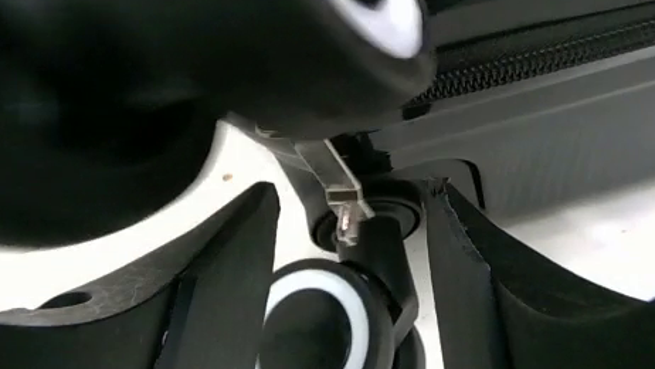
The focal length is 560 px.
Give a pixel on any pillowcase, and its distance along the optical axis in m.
no pillowcase in view

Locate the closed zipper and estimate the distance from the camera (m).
(581, 51), 0.163 m

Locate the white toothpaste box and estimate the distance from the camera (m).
not in the image

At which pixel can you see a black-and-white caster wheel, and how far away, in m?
(321, 349), 0.181 m

